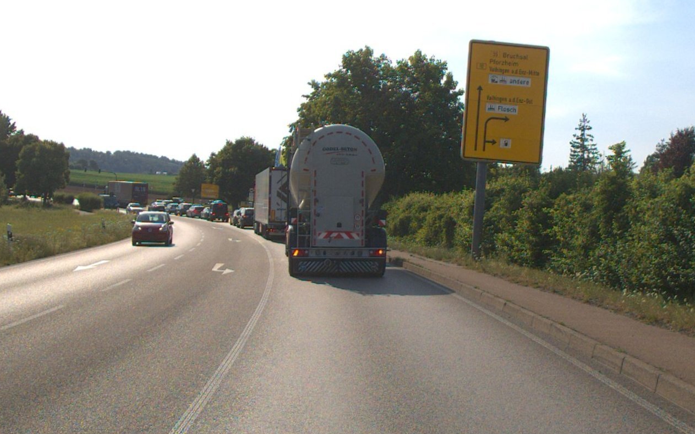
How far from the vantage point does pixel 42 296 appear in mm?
16636

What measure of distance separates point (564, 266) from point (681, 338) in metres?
9.46

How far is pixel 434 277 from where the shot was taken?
883 inches

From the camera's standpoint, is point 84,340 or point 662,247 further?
point 662,247

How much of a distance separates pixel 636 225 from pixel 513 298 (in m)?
3.10

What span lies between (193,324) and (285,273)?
37.5ft

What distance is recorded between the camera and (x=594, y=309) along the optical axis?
14.0 metres

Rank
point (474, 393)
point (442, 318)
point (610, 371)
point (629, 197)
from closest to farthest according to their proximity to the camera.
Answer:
point (474, 393)
point (610, 371)
point (442, 318)
point (629, 197)

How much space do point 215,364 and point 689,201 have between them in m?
8.70

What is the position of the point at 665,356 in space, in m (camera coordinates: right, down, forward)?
(3.29, 1.38, 9.09)

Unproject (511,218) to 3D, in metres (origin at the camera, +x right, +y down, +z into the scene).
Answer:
(4.57, 0.04, 24.66)

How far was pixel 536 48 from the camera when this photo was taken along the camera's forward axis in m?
27.3

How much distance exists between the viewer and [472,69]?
27.2 metres

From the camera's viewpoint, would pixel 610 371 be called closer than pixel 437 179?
Yes

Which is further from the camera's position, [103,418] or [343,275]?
[343,275]

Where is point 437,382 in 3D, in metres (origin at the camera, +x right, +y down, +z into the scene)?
(0.86, 1.50, 8.45)

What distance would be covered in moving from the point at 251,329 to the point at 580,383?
208 inches

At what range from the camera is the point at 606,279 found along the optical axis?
17.7m

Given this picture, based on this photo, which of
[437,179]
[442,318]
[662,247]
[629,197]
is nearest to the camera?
[442,318]

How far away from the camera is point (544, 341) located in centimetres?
1127

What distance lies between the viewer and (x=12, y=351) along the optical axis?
10.1 m

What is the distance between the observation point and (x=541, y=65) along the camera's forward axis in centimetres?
2726

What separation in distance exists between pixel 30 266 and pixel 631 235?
52.9ft
